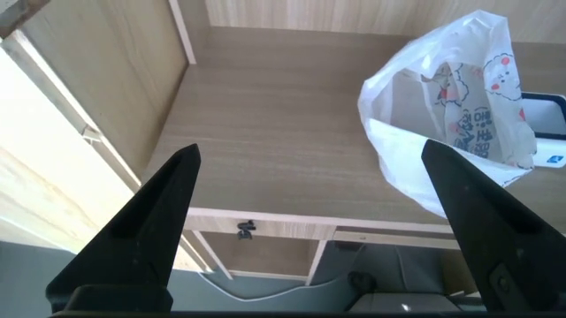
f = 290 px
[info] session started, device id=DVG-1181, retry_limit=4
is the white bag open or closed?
the white bag is open, with its mouth facing the camera.
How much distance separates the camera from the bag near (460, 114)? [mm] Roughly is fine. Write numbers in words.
five hundred thirty-two millimetres
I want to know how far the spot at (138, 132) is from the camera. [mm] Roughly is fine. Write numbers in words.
four hundred eighty-five millimetres
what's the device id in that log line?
the device id is DVG-1181.
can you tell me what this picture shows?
a wrist or gripper camera view of a wooden surface with a white printed bag on the right, a small blue and white item behind it, and two dark gripper fingers in the foreground.
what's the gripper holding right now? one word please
nothing
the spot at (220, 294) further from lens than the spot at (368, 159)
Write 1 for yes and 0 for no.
1
